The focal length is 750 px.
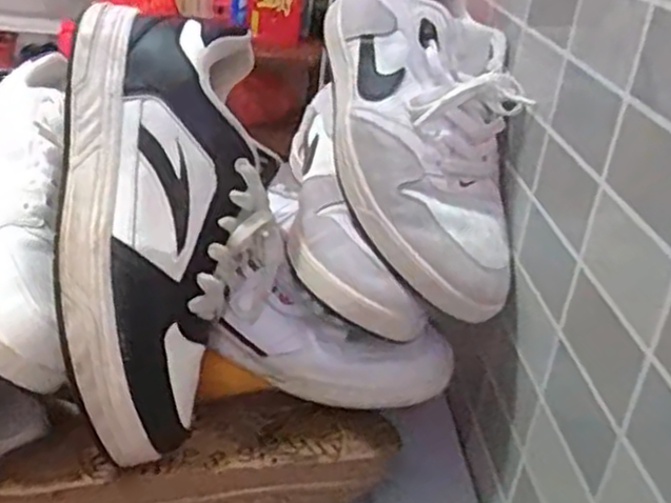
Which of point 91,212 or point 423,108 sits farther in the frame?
point 423,108

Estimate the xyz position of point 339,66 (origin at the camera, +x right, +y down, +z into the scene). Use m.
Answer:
(0.002, -0.125, 0.508)

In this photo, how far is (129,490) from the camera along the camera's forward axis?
0.431m

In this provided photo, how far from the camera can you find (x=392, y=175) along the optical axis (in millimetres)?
450

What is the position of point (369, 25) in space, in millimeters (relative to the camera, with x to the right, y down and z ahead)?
(22, -150, 497)

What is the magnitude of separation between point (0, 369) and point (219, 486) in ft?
0.465

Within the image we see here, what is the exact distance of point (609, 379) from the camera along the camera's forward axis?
1.131 ft

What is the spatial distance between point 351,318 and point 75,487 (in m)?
0.187

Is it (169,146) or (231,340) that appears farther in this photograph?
(231,340)

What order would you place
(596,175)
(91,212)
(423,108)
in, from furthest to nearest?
(423,108) > (91,212) > (596,175)

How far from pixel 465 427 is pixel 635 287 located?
0.230 metres

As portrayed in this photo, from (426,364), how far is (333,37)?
23.0cm

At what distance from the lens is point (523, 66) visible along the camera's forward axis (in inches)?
18.09

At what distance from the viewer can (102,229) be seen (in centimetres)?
40.4

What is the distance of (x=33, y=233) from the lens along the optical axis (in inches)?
17.29

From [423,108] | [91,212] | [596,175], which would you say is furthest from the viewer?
[423,108]

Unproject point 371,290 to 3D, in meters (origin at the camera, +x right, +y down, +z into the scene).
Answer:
(0.020, 0.022, 0.439)

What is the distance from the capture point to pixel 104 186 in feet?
1.357

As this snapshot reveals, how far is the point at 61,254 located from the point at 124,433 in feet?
0.338

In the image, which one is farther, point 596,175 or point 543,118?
point 543,118

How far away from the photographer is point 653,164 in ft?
1.039

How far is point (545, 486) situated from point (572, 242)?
0.426ft

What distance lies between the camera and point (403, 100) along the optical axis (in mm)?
459
